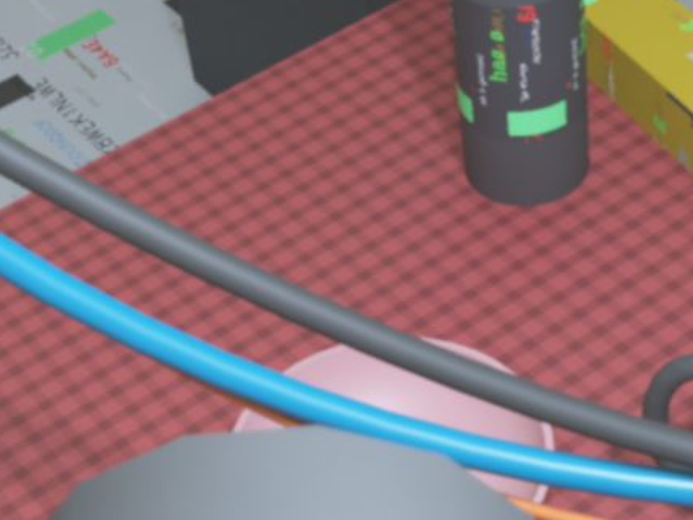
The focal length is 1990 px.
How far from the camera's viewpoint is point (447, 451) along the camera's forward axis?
1.878 feet

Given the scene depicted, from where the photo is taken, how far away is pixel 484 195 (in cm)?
94.8

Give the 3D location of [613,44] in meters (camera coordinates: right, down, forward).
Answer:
(0.129, -0.104, 0.965)

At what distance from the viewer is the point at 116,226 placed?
1.714 ft

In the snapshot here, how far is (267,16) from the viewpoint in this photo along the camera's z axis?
1891mm

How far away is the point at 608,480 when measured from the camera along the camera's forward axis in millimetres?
576

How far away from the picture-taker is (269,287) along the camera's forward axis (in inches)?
21.10

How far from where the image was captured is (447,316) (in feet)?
2.93

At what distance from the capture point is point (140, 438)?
0.86 metres

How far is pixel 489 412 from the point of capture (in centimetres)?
82.4
